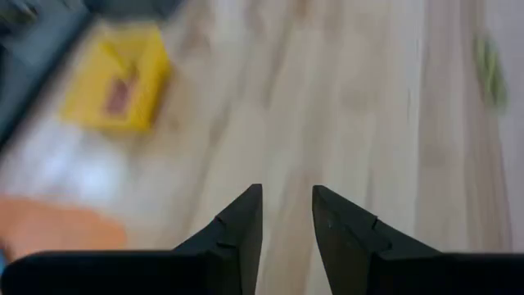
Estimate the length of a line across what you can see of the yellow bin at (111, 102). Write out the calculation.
Real span ≈ 11.8 cm
Edges: (82, 62), (159, 90)
Apparent span = √((159 − 82)² + (90 − 62)²) = 82 px
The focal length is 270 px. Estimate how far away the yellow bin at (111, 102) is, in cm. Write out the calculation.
Depth = focal length × real span ÷ apparent span = 270 × 11.8 ÷ 82 = 38.9 cm
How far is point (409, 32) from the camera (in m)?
0.333
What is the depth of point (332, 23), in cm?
36.6
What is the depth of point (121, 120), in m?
0.341
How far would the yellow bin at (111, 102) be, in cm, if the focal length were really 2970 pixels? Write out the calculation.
Depth = focal length × real span ÷ apparent span = 2970 × 11.8 ÷ 82 = 427.4 cm
